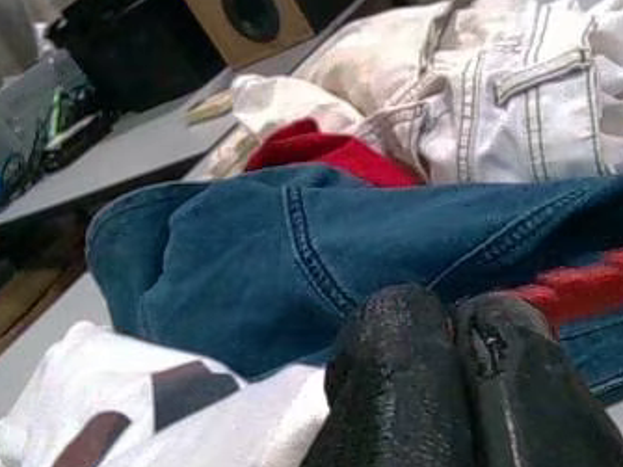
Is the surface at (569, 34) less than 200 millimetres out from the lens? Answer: no
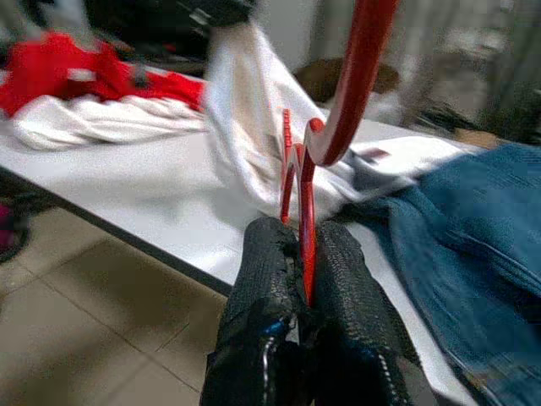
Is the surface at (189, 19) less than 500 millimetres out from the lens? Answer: yes
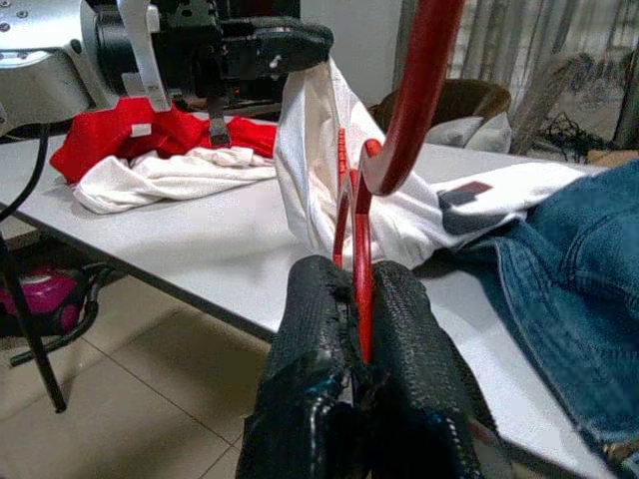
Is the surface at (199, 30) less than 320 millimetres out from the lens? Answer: yes
